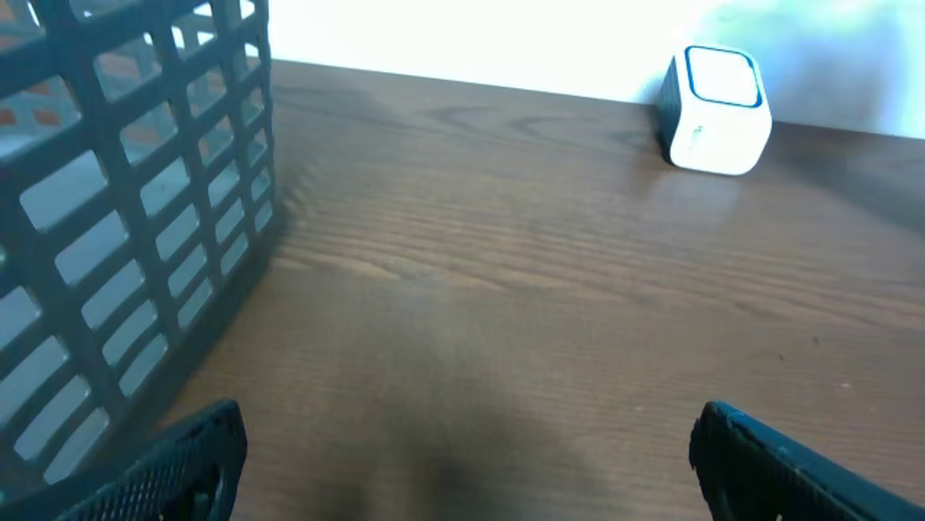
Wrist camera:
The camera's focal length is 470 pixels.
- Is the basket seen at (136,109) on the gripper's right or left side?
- Left.
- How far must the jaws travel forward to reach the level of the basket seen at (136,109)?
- Around 0.09m.
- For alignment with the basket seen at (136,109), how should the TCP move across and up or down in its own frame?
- Left by 0.11m / up by 0.05m.
